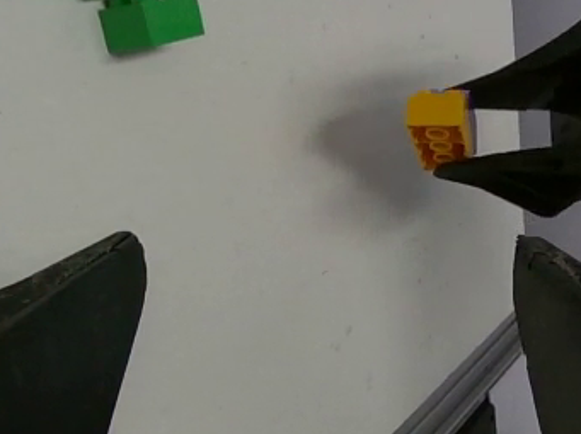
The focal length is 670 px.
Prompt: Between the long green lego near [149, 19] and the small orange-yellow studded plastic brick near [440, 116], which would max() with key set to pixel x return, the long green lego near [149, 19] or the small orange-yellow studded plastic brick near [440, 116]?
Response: The small orange-yellow studded plastic brick.

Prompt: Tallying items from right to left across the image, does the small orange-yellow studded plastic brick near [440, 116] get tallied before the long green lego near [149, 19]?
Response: Yes.

